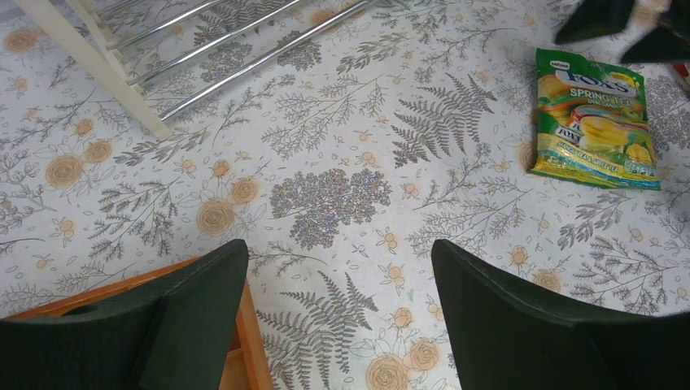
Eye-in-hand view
1. If a crop mistakenly cut the metal rail at (202, 93) out of the photo, which half was kept, right or left?
right
2. If the gripper needs to reach the metal rail at (202, 93), does it go left or right from the camera's viewpoint?
left
